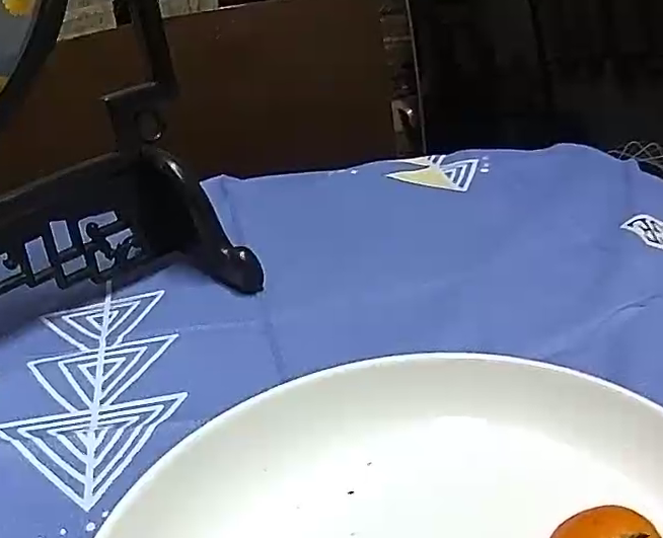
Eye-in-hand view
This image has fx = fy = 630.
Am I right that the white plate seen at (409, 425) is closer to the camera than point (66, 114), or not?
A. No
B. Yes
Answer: B.
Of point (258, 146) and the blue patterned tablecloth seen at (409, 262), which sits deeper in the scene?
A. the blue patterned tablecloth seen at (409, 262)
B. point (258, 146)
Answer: B.
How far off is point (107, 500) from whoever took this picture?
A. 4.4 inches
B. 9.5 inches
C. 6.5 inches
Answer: B.
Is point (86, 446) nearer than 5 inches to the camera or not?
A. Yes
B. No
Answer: B.
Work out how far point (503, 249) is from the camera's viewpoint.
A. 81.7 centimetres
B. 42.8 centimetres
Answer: B.
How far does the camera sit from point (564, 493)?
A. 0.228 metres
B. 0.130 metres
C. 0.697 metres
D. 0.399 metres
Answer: A.
